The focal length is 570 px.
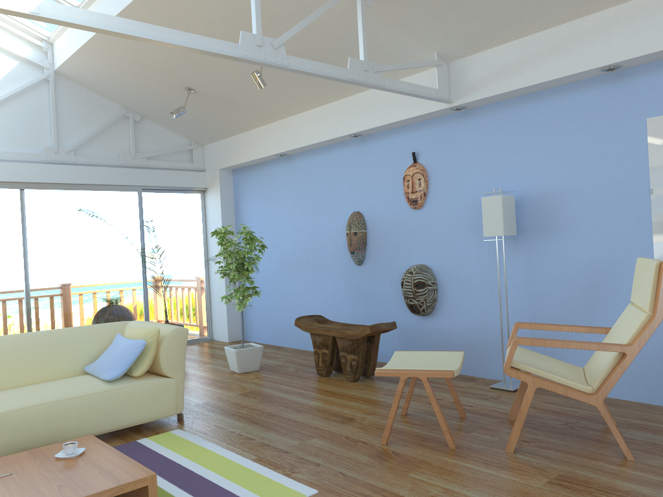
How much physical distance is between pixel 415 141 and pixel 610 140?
1.71 metres

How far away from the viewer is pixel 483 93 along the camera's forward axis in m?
4.34

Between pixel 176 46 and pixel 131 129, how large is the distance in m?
4.20

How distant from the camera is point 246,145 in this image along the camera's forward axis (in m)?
6.78

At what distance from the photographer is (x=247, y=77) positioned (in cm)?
553

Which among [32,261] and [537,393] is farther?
[32,261]

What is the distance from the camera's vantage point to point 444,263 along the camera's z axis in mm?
4935

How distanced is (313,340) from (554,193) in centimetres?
238

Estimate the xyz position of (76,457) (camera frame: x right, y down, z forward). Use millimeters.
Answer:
(-1202, 985, 2709)

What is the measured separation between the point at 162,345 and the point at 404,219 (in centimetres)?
247

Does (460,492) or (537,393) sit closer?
(460,492)

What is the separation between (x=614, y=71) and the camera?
3820 millimetres

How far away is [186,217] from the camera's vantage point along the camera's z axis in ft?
24.3

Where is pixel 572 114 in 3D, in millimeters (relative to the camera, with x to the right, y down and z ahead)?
(1699, -942, 4046)

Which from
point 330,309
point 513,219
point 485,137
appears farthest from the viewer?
point 330,309

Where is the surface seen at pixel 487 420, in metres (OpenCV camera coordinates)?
(0.98, 1.08, 3.59)

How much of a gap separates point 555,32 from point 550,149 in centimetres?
80

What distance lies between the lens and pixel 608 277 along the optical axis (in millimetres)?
3907

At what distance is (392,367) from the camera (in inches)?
133

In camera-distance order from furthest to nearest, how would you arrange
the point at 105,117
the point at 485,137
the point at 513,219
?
the point at 105,117 > the point at 485,137 > the point at 513,219

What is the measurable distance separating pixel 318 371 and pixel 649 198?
2.92 metres

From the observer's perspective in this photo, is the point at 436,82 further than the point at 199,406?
Yes

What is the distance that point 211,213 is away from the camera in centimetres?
746
